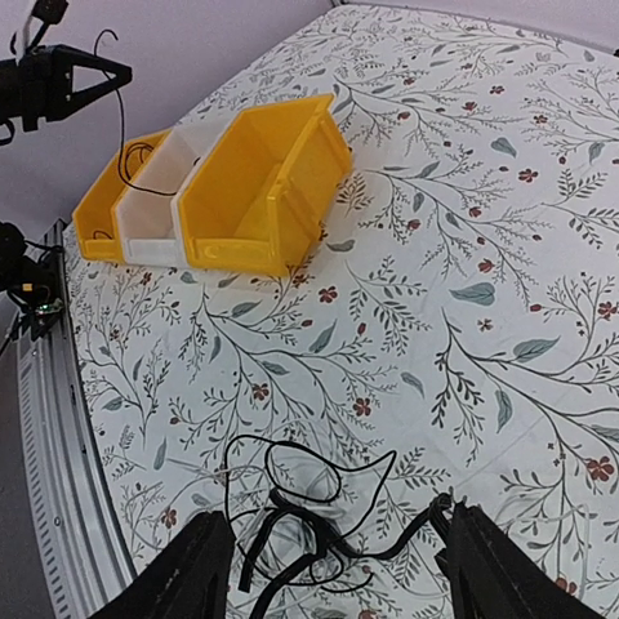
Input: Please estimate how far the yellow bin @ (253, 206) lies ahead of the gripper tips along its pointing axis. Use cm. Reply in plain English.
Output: Estimated 40.5 cm.
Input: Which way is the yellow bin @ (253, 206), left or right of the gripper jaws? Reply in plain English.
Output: Hmm, left.
